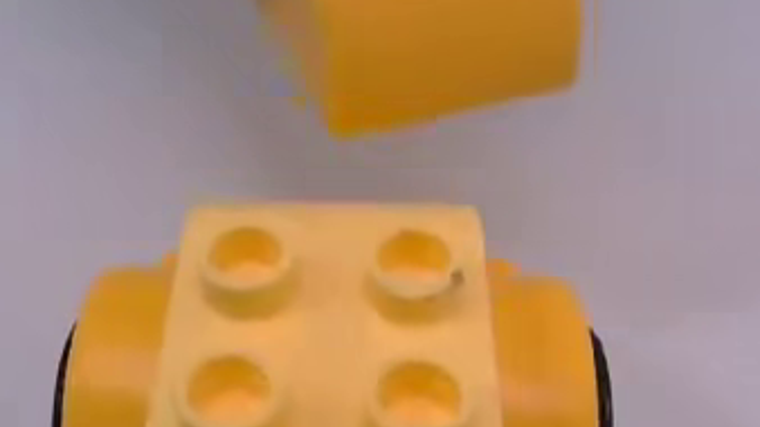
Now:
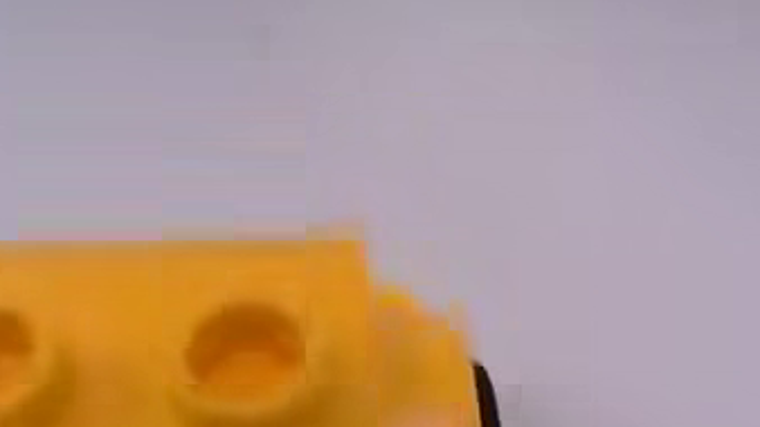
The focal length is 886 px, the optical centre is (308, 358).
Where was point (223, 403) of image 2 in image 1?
moved
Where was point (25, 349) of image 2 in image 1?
moved
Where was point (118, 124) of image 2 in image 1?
[57, 16]
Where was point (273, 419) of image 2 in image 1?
moved
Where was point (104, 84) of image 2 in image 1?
out of view
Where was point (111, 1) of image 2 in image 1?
out of view
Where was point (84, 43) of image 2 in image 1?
out of view
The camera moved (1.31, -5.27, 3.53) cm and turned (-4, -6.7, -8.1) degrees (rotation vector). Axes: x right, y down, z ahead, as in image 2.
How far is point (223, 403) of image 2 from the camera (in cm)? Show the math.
Same point in image 1: it moved, so can't triangulate
Depth: about 6.0 cm
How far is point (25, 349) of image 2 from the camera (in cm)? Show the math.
Same point in image 1: it moved, so can't triangulate
Depth: about 6.6 cm
